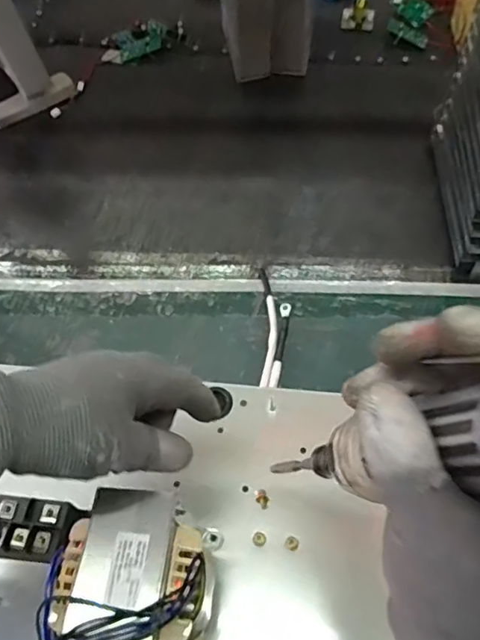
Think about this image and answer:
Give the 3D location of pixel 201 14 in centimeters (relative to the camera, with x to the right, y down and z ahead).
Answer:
(-7.2, -56.9, 99.8)

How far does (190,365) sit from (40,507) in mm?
256

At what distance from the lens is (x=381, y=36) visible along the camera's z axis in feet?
3.152

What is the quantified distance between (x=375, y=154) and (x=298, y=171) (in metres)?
0.127

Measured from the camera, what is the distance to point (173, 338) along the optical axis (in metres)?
0.646

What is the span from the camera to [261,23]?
0.834 meters

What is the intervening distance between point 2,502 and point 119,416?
0.171 meters

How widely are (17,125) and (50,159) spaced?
0.424 feet

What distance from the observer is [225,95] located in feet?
2.955

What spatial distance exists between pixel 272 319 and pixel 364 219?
0.720ft

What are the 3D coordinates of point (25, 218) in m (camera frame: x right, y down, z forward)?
(-0.300, -0.141, 0.752)

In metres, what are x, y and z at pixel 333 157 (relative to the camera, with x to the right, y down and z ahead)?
(0.141, -0.246, 0.818)

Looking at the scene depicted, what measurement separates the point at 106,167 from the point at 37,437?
23.67 inches

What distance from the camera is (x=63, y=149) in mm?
821

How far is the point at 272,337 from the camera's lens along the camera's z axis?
1.962 feet

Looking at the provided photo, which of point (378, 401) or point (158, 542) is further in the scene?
point (158, 542)

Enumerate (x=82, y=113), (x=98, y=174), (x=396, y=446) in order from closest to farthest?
1. (x=396, y=446)
2. (x=98, y=174)
3. (x=82, y=113)

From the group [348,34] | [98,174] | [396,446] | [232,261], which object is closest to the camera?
[396,446]

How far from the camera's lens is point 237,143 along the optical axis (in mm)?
827

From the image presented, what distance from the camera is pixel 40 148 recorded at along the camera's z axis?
82.6 centimetres

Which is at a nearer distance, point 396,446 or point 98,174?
point 396,446

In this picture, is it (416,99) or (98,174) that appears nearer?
(98,174)

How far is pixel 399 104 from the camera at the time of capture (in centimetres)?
88.5
